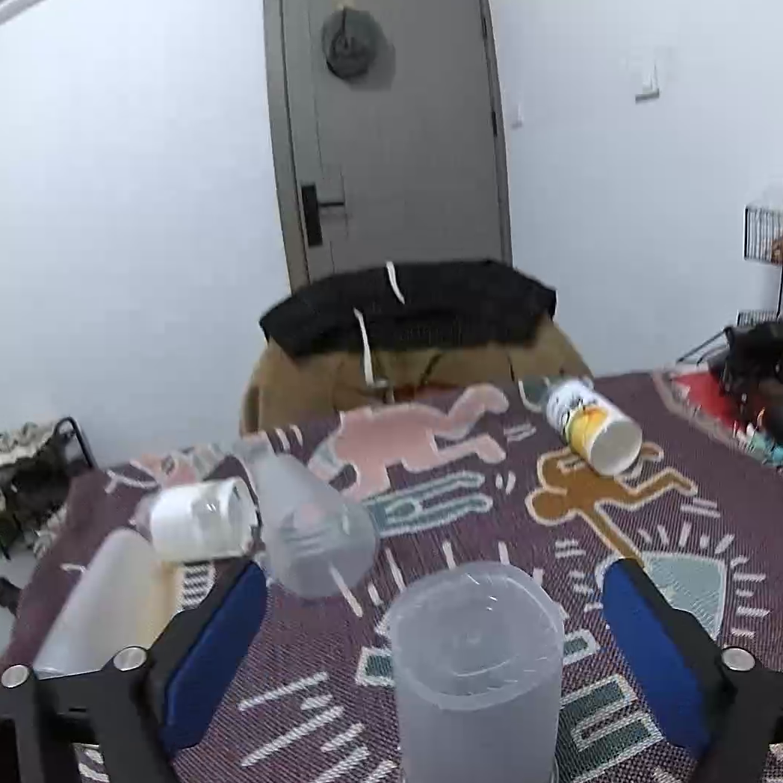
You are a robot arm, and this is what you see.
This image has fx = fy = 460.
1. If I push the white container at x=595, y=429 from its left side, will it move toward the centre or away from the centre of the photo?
away from the centre
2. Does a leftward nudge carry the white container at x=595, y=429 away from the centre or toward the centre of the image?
toward the centre
